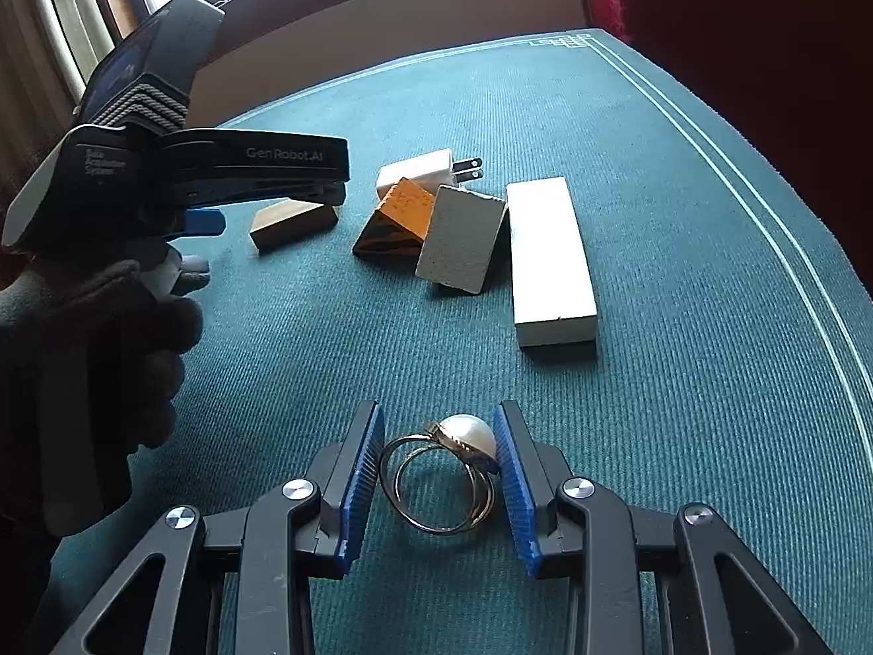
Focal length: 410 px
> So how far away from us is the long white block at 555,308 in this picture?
Roughly 5.5 inches
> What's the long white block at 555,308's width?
Roughly 1.1 inches
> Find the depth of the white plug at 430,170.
Roughly 8.2 inches
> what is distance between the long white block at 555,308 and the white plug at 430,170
Roughly 4.4 inches
